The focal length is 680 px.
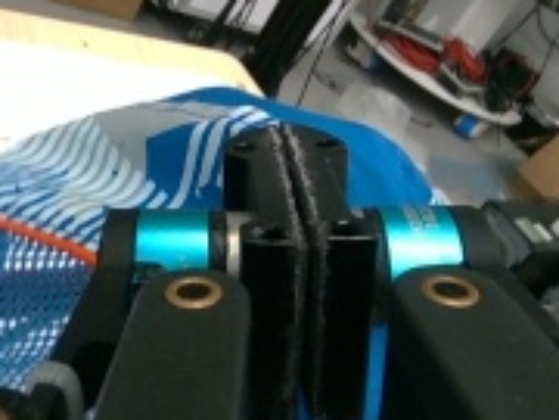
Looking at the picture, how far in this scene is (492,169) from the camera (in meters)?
2.993

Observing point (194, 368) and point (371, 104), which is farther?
point (371, 104)

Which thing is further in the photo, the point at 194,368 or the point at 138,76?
the point at 138,76

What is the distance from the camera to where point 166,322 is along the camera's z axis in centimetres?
6.6

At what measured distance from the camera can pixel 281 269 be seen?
84 mm

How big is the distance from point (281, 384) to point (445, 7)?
3303 mm

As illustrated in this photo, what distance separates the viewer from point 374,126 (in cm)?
265.3

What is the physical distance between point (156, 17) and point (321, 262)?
230.2cm

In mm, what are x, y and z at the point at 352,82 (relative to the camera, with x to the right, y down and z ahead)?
(302, -540, 2865)

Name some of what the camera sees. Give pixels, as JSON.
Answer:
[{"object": "cap", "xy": [1, 284]}]

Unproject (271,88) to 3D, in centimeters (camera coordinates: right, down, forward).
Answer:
(-2.2, -30.1, 166.5)

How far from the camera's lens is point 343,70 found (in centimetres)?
291.7

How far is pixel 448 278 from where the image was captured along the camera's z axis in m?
0.075

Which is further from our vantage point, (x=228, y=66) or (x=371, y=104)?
(x=371, y=104)

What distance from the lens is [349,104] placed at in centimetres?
268.1

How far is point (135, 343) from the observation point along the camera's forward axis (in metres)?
0.062

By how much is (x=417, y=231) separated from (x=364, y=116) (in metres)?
2.625

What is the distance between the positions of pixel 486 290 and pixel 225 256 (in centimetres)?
3.1
